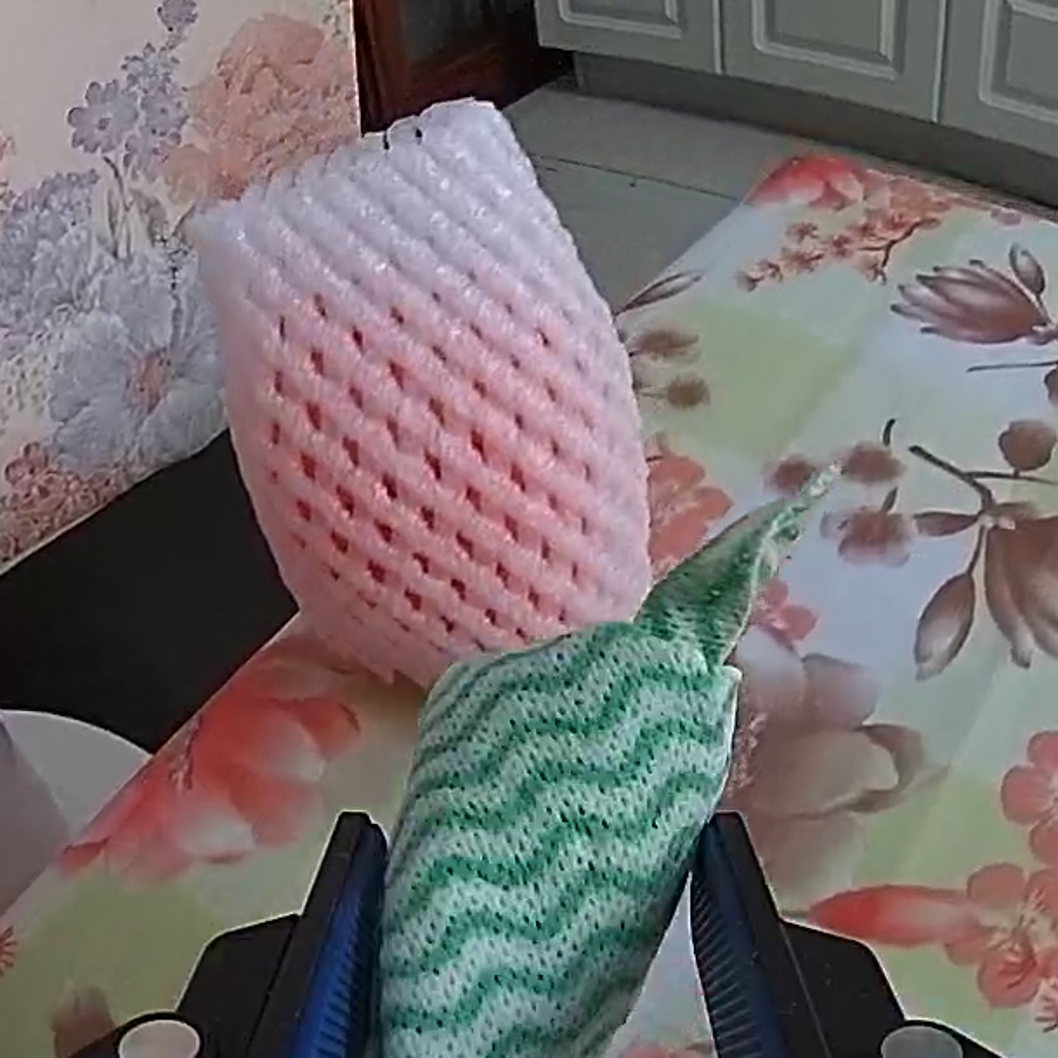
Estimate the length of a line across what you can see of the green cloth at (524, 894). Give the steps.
Actual size ≈ 2.9 cm
Endpoints: (393, 853), (659, 937)
Size in the image = √((659 − 393)² + (937 − 853)²) = 279 px
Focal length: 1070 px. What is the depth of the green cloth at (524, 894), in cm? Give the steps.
Distance = focal length × actual size / size in the image = 1070 × 2.9 / 279 = 11.1 cm
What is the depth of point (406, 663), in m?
0.22
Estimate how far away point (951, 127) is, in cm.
144.4
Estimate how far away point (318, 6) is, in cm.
50.9
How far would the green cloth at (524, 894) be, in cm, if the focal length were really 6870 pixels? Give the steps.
Distance = focal length × actual size / size in the image = 6870 × 2.9 / 279 = 71.4 cm
